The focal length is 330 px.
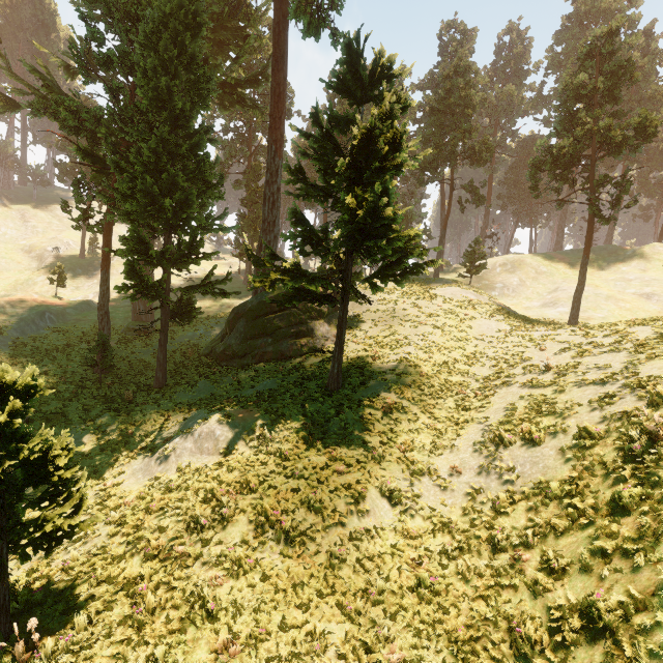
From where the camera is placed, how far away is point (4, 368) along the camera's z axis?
267 inches

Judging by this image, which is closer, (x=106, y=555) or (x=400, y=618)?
(x=400, y=618)

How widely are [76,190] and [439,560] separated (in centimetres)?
3210

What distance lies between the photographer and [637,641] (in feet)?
18.0

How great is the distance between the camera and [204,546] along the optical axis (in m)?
8.93

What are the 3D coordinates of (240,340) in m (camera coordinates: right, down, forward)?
(-6.61, 0.64, 24.19)

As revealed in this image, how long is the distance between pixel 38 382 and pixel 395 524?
10212 mm

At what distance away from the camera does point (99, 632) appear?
7035 mm

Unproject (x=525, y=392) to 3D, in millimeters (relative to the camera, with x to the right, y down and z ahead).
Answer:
(8473, 2644, 14461)

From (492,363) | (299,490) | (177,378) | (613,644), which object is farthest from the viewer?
(177,378)

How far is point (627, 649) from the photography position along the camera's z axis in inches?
218

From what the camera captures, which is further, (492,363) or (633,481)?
(492,363)

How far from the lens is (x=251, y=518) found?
9477mm

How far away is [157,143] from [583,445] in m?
22.8

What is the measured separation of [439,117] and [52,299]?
46.7 metres

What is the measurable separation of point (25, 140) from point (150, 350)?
3210 inches

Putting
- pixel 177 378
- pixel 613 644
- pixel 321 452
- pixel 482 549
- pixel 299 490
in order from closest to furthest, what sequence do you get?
pixel 613 644 < pixel 482 549 < pixel 299 490 < pixel 321 452 < pixel 177 378

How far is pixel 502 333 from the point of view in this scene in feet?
76.2

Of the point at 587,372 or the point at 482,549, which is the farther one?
the point at 587,372

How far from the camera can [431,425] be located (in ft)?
48.1

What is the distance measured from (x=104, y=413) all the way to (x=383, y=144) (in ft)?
66.8

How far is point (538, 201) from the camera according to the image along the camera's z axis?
61.6 metres

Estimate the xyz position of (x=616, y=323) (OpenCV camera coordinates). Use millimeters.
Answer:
(16936, -461, 19672)
